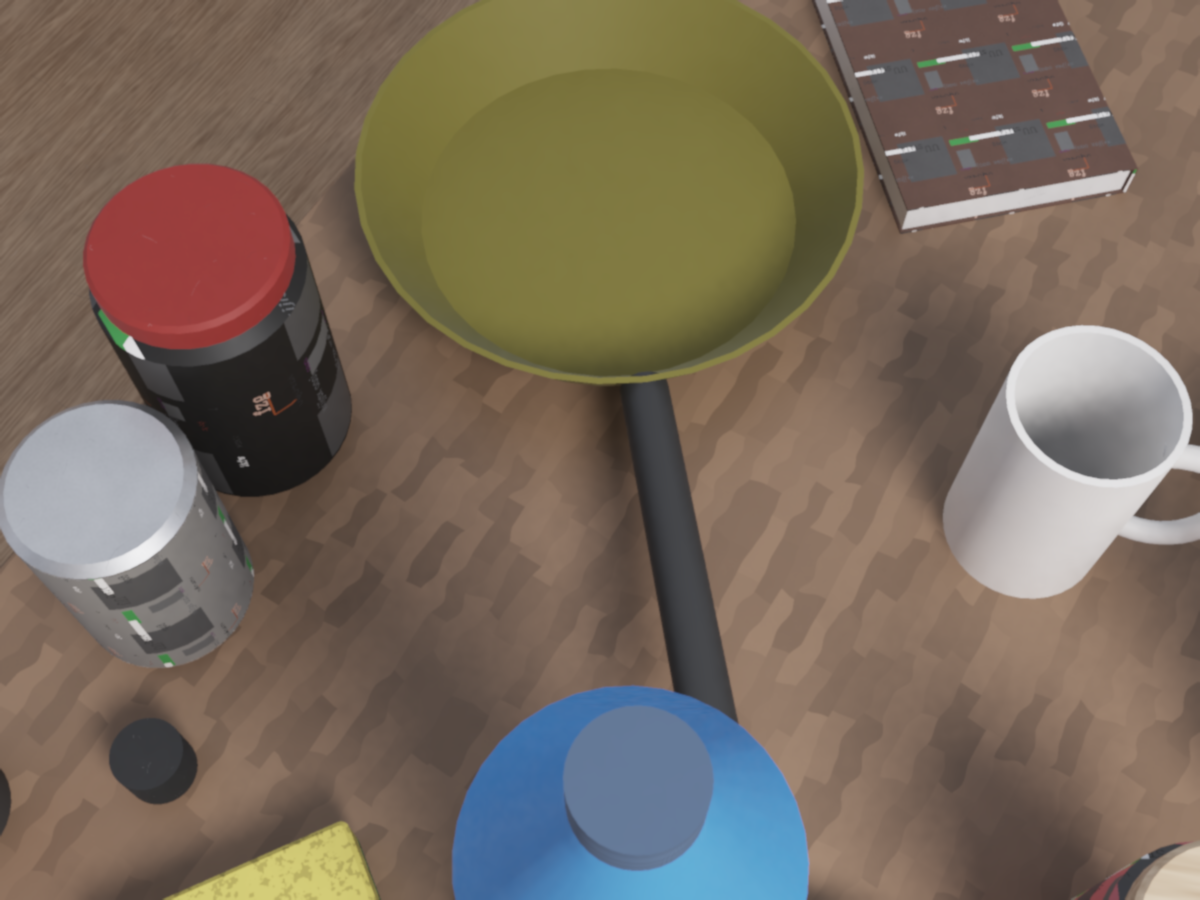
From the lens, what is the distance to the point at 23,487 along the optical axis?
54.1cm

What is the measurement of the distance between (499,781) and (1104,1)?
0.62 m

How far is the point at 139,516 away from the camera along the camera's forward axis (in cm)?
53.6

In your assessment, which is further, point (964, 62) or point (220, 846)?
point (964, 62)

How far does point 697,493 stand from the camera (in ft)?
2.17

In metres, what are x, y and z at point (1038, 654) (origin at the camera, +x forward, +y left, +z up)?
(0.628, -0.188, -0.088)

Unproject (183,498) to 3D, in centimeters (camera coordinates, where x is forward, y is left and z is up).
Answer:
(54.0, 15.4, -1.8)

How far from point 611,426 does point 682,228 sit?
0.11 metres

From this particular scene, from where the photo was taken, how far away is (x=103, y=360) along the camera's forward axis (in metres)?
1.58

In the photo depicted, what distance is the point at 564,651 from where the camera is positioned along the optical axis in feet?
2.06

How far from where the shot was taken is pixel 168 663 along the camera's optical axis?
0.62m

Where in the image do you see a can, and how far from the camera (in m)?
(127, 532), 0.533 m

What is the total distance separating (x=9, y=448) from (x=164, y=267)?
3.573ft

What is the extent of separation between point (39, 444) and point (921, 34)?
481mm

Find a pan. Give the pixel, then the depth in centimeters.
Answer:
(615, 219), 72.4 centimeters

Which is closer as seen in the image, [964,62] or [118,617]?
[118,617]

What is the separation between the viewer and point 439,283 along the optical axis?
70.7cm

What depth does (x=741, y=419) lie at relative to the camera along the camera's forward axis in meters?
0.68

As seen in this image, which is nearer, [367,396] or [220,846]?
[220,846]
